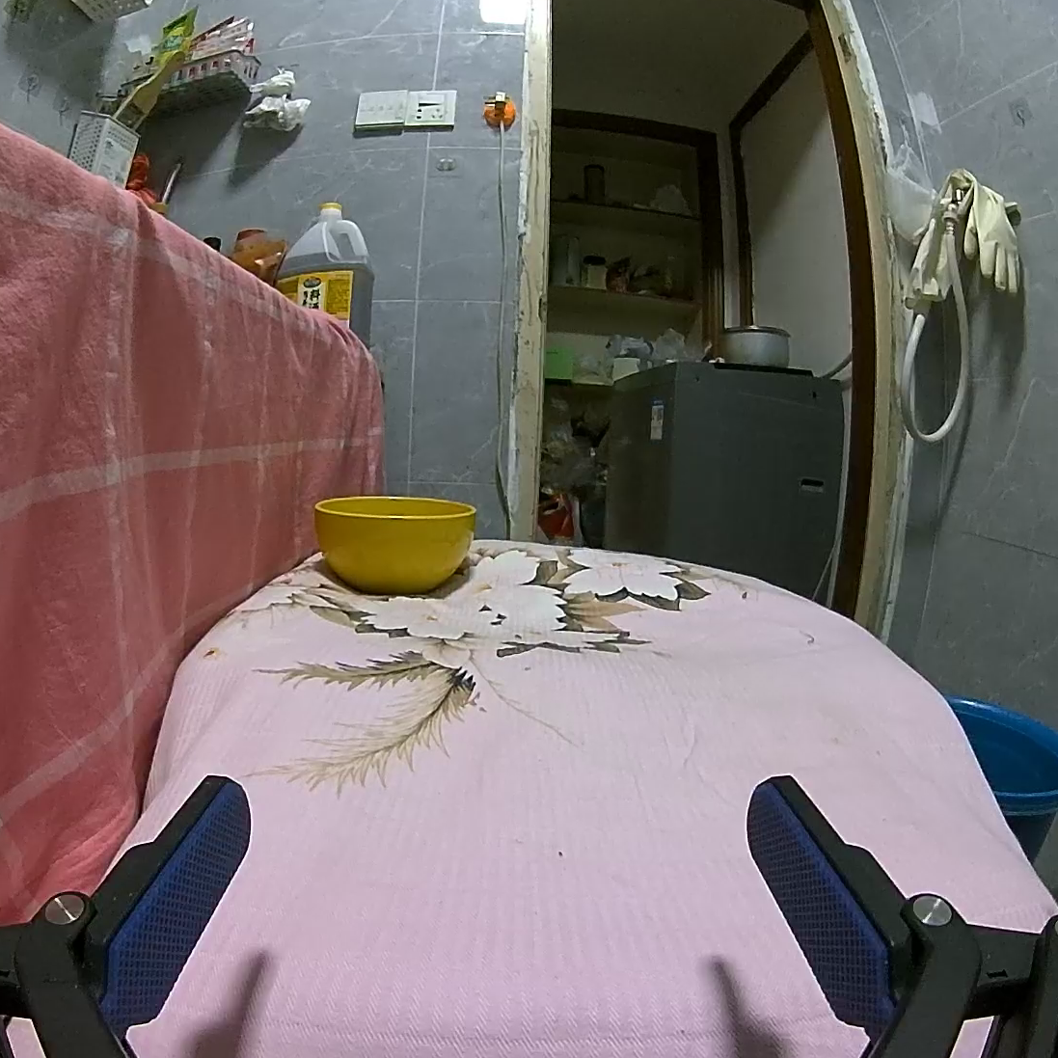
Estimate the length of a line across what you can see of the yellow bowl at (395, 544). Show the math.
True size ≈ 12.2 cm
Edge pixels: (318, 545), (470, 545)
Size in pixels = 470 - 318 = 152 px
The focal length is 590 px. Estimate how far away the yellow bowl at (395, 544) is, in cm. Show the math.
Distance from the camera = focal length * true size / size in pixels = 590 * 12.2 / 152 = 47.4 cm
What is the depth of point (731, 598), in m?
0.45
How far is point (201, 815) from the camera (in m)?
0.09
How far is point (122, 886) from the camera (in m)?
0.07
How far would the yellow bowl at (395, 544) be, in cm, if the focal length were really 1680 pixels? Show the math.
Distance from the camera = focal length * true size / size in pixels = 1680 * 12.2 / 152 = 134.8 cm
